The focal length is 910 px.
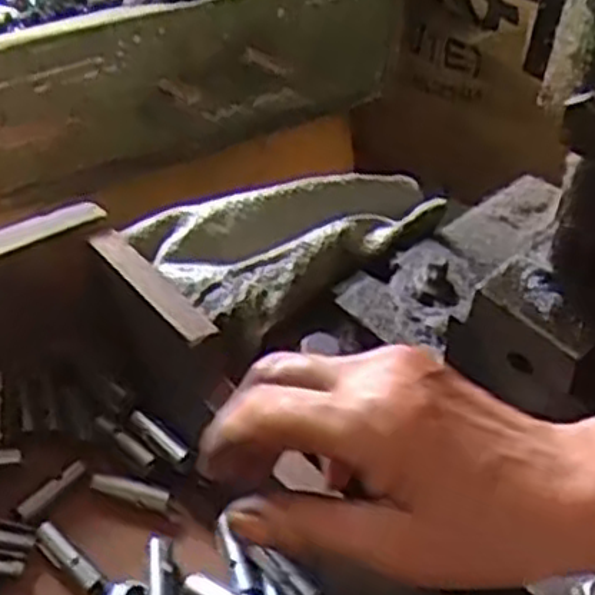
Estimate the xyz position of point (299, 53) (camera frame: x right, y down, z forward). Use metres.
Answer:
(0.002, -0.176, 0.648)

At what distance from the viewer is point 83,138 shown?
0.59 m

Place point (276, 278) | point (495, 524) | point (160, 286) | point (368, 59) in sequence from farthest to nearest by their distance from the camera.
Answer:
point (368, 59) > point (276, 278) > point (160, 286) > point (495, 524)

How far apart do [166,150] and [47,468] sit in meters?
0.28

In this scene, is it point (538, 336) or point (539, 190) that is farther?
point (539, 190)

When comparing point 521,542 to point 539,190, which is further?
point 539,190

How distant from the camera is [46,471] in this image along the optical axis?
0.42 m

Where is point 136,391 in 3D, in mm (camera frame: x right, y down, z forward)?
(-77, 45, 432)

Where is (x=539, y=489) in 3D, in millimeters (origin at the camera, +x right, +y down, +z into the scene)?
(76, 61, 296)

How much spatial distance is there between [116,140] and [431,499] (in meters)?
0.39

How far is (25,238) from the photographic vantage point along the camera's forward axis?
422mm

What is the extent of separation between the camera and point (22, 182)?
581mm

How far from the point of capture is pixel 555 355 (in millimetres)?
372

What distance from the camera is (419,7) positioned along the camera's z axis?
659 millimetres

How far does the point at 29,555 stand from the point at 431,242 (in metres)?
0.25

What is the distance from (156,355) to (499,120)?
0.41 metres

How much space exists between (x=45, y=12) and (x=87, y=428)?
310mm

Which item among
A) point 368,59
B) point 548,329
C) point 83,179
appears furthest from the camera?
point 368,59

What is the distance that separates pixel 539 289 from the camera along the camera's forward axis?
1.246ft

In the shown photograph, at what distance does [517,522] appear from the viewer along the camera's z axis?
29.6 cm

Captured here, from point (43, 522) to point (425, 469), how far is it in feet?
0.63

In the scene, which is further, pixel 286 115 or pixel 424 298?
pixel 286 115

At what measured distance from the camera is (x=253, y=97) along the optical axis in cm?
64.0
